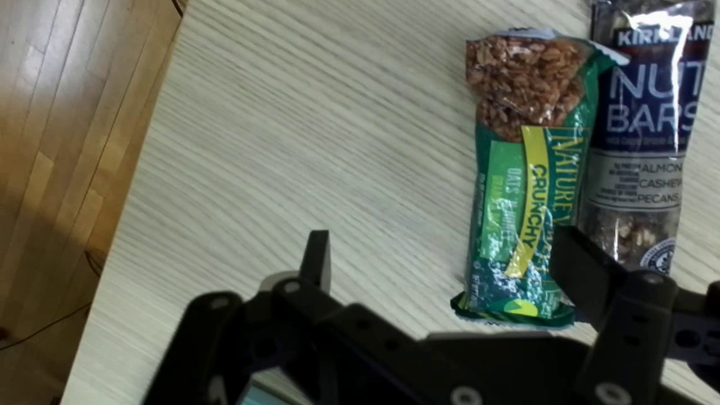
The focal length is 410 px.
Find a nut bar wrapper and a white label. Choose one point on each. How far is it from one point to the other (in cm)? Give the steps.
Nut bar wrapper: at (536, 68), depth: about 15.0 cm
White label: at (633, 183), depth: about 15.9 cm
Difference across the image: about 5.8 cm
Depth difference = 15.9 - 15.0 = 0.9 cm
Total distance = sqrt(difference across the image^2 + depth difference^2) = sqrt(5.8^2 + 0.9^2) = 5.9 cm
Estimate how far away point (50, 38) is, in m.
1.07
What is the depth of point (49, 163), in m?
1.20
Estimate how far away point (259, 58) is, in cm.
19.4
